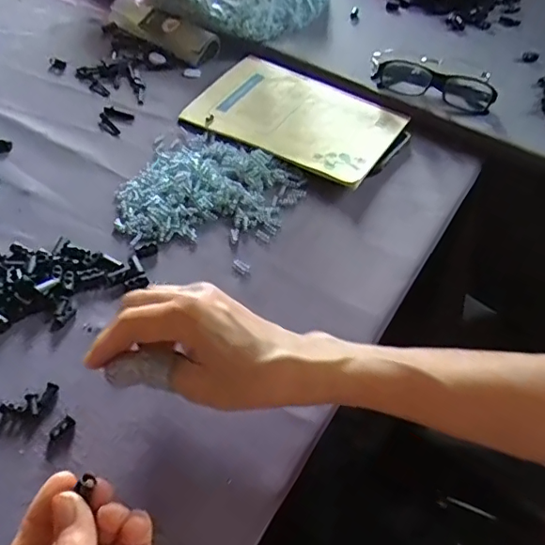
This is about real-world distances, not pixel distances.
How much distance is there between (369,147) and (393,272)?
150mm

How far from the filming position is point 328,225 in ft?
1.58

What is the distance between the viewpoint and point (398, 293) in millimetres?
436

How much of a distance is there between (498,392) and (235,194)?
279 millimetres

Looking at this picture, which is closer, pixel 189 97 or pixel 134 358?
pixel 134 358

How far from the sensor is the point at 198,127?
55.7 centimetres

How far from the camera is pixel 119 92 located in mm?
596

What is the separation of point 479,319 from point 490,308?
3.6cm

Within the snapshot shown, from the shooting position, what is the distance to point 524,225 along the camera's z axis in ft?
2.01

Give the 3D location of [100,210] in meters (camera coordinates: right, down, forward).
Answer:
(-0.152, -0.055, 0.469)

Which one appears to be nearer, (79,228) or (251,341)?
(251,341)

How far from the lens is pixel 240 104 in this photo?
0.58 metres

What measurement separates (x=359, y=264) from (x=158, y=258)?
0.17 meters

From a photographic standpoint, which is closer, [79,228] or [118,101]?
[79,228]

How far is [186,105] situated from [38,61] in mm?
195

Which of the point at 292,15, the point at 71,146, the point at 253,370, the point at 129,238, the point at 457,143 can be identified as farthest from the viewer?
the point at 292,15

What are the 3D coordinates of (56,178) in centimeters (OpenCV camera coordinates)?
(-20.0, -8.7, 49.4)

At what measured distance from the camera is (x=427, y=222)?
50.2cm

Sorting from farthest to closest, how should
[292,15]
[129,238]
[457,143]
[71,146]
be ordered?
[292,15]
[457,143]
[71,146]
[129,238]

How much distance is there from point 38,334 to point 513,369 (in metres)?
0.32

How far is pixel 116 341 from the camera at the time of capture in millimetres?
299

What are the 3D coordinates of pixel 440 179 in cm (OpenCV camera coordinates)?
(16.9, -9.3, 53.9)

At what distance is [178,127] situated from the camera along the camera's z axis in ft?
1.83
